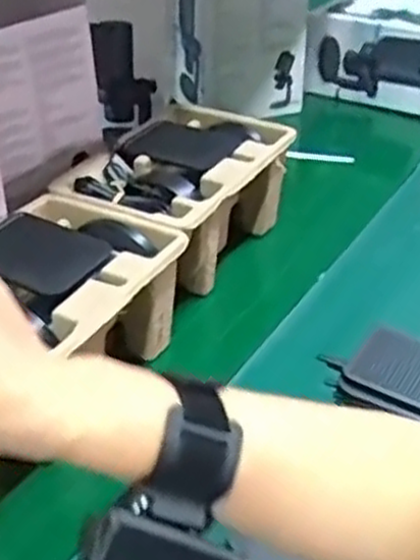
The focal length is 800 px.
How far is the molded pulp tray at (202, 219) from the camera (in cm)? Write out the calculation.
Endpoints: (48, 189), (296, 132)
True span ≈ 25.4 cm
Span in the image = sqrt((296 - 48)^2 + (189 - 132)^2) = 254 px
Depth = focal length * true span / span in the image = 800 * 25.4 / 254 = 80.0 cm
